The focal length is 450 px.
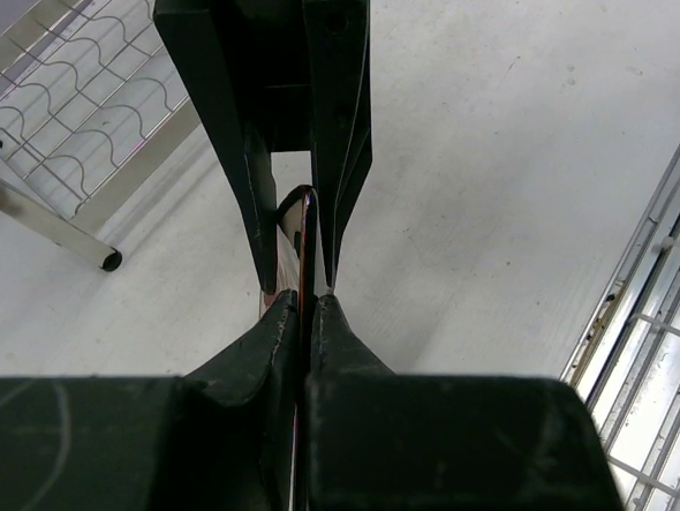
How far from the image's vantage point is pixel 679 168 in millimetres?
371

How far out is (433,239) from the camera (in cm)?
38.6

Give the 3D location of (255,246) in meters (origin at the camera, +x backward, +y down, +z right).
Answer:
(-0.194, -0.004, -0.036)

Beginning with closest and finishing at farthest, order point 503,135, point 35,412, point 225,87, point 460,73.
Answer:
point 35,412
point 225,87
point 503,135
point 460,73

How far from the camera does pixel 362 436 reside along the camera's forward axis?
3.2cm

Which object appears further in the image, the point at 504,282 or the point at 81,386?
the point at 504,282

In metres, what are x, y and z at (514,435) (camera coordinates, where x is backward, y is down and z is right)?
(-0.032, 0.013, 0.012)

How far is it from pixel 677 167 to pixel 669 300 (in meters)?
0.12

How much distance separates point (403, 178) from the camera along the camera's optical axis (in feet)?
1.36

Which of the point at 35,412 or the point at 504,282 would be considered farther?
the point at 504,282

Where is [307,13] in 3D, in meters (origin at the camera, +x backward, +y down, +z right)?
(-0.144, -0.078, -0.011)

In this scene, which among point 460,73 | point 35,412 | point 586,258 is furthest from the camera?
point 460,73

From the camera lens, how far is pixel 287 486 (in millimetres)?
103

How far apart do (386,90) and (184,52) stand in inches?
12.97

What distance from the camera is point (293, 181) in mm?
433

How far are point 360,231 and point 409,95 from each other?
0.15 m

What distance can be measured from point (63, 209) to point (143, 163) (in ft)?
0.49

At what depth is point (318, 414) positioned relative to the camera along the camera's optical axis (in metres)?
0.03

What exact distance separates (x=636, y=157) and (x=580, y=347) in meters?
0.17

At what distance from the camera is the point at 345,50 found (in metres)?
0.15

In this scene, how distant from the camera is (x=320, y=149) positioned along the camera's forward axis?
17.5cm

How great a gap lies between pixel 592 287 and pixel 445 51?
27.1 cm

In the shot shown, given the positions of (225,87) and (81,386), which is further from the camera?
(225,87)
